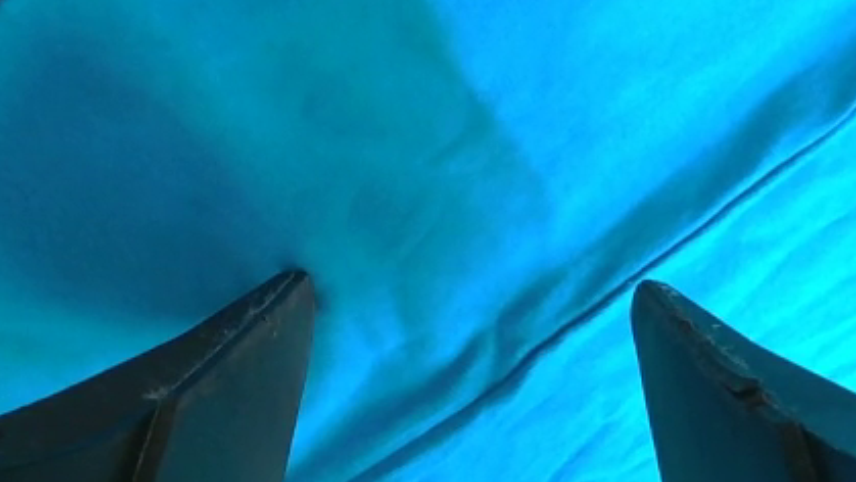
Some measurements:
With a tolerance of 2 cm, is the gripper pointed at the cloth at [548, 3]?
No
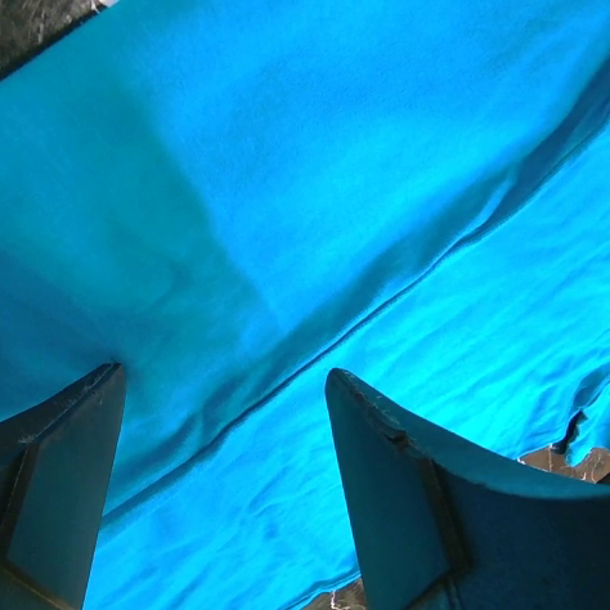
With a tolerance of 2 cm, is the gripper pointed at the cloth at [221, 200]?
No
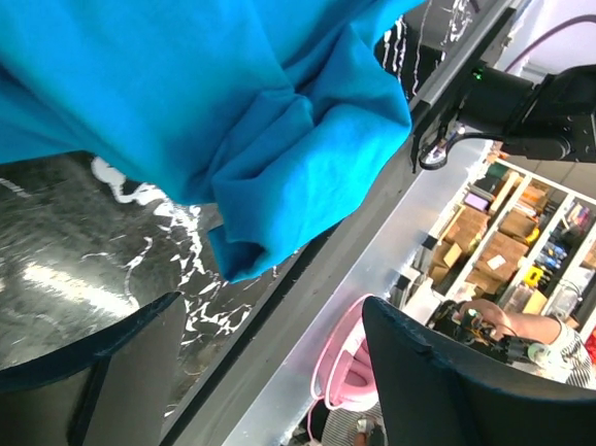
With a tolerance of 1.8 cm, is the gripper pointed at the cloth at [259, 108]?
No
